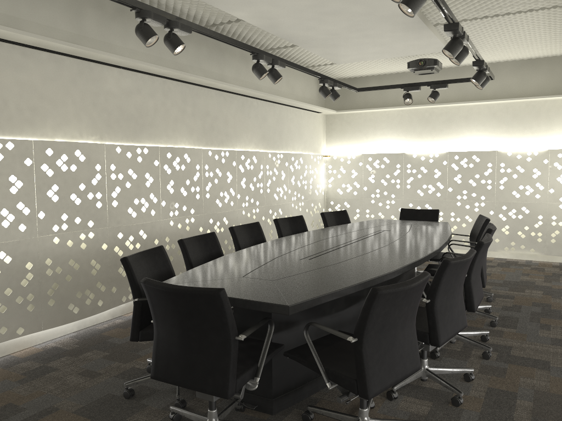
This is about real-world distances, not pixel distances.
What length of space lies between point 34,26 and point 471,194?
5.33m

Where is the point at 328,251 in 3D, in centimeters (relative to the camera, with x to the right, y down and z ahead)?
(31, 27, 321)

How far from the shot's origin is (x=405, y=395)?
8.46 ft

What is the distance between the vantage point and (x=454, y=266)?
7.89ft

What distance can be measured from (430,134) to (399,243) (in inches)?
145

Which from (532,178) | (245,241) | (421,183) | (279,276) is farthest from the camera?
(421,183)

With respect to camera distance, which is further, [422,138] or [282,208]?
[422,138]

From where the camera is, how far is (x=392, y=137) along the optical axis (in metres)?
7.00

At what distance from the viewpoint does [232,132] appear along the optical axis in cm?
534

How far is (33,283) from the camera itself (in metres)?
3.27

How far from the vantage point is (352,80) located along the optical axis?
23.7ft

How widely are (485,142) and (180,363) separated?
5.60 metres

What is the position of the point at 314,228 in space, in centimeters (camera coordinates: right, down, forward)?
(50, 26, 715)

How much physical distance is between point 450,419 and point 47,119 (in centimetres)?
312

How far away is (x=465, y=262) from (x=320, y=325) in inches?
37.2

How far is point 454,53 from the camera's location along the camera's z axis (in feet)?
9.84

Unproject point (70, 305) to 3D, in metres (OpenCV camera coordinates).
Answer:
(-1.56, 0.70, 3.61)

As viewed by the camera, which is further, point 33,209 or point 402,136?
point 402,136

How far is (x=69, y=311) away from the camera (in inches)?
138

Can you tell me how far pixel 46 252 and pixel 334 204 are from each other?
470 cm

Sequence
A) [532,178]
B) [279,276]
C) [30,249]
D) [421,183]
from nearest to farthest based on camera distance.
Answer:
[279,276] → [30,249] → [532,178] → [421,183]

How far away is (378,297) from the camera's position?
5.98 feet

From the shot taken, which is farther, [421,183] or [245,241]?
[421,183]
